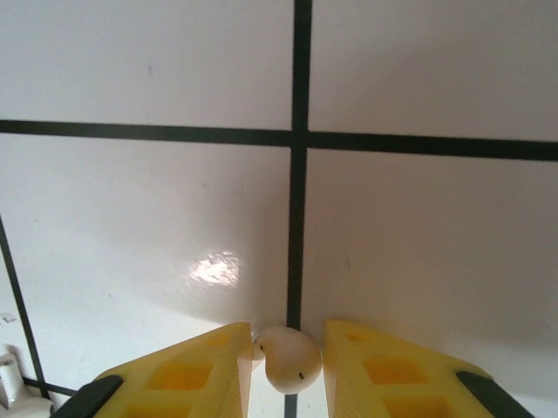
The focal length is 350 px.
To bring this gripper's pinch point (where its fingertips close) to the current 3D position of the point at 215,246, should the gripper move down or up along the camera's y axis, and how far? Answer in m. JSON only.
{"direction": "up", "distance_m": 0.025}

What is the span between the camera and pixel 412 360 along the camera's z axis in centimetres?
6.8

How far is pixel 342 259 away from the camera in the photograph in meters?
0.086

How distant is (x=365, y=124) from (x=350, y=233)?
0.026 m

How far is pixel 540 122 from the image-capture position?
6.6cm

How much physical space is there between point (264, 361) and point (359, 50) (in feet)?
0.285

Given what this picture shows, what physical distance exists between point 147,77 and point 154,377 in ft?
0.220

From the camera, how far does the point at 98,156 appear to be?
9.4 cm

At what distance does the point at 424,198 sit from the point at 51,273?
0.116 meters

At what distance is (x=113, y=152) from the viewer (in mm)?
92

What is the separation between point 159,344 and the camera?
11.1 cm

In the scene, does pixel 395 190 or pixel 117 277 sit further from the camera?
pixel 117 277

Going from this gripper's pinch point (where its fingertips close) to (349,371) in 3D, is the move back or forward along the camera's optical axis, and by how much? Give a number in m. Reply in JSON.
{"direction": "back", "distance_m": 0.030}

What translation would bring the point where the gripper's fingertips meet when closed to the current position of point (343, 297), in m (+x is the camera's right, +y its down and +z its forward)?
(0.015, -0.013, -0.004)

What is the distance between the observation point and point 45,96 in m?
0.092

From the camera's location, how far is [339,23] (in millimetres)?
69

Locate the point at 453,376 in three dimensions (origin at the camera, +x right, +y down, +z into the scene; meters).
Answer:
(0.031, 0.029, 0.060)

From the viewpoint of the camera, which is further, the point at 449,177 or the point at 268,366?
the point at 268,366

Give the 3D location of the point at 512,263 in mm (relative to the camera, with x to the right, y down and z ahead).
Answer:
(52, 11, 76)

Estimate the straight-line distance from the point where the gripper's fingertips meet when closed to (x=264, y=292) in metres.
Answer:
0.014

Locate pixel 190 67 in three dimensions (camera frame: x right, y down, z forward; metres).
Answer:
(-0.020, -0.034, 0.079)

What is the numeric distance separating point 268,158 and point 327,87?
2.1 cm

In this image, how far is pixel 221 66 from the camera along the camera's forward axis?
0.077 metres

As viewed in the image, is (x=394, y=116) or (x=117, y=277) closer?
(x=394, y=116)

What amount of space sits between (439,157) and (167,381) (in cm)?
7.3
